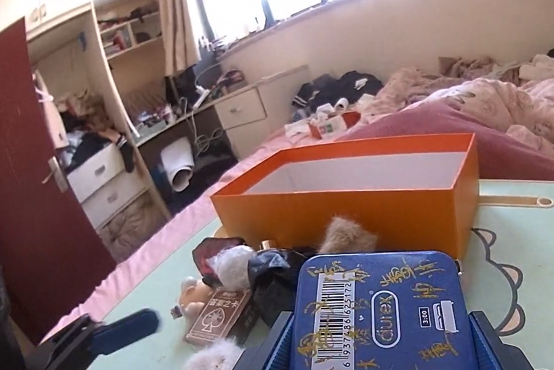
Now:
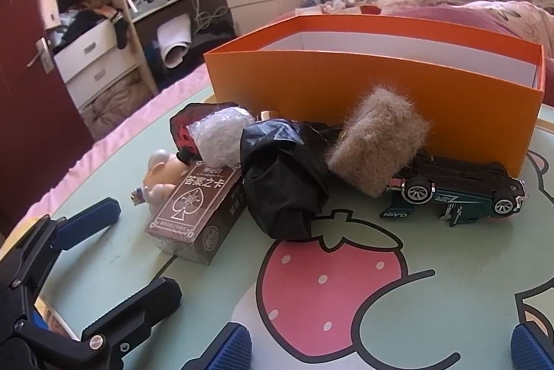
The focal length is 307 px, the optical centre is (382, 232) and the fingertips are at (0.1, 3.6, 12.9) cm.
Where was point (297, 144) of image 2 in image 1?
[285, 268]
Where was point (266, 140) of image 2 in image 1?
[264, 267]
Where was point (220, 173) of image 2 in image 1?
[235, 296]
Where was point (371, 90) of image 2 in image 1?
[331, 220]
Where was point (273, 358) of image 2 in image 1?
out of view
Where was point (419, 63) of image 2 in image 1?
[362, 192]
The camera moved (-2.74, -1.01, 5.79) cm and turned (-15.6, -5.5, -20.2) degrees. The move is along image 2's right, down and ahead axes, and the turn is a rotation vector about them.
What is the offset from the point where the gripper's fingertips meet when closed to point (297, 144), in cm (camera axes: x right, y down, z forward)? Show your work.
In image 1: (285, 268)
Lens distortion: too large to triangulate
Estimated depth ≈ 12.9 cm
Right of the camera ≈ -3.8 cm
Down from the camera ≈ -3.9 cm
Offset = (right, down, depth) - fingertips = (-3.8, -3.9, 12.9) - (0.1, 3.6, 12.9) = (-3.9, -7.5, 0.0) cm
Is that point where the fingertips would close? no
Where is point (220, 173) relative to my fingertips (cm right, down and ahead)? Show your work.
In image 1: (235, 296)
Lens distortion: too large to triangulate
Estimated depth ≈ 15.7 cm
Right of the camera ≈ -9.3 cm
Down from the camera ≈ -3.3 cm
Offset = (right, down, depth) - fingertips = (-9.3, -3.3, 15.7) - (0.1, 3.6, 12.9) = (-9.4, -6.9, 2.8) cm
Is that point where the fingertips would close? no
